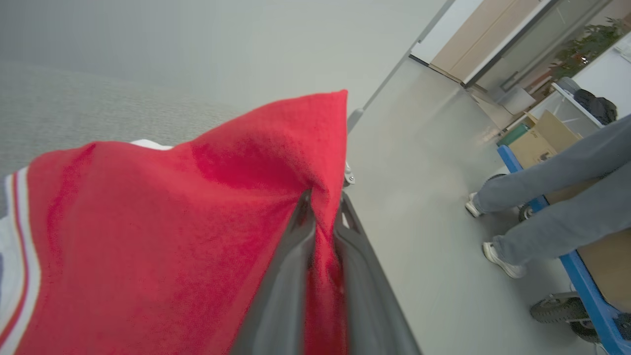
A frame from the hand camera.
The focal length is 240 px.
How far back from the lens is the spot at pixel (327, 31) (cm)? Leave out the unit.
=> 57.6
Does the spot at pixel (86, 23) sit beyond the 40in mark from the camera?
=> No.
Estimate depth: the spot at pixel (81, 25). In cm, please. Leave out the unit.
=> 41.2
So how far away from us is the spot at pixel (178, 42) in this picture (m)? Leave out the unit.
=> 0.489
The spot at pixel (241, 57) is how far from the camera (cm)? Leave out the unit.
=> 55.7
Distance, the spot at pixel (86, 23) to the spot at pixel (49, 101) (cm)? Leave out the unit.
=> 31.5
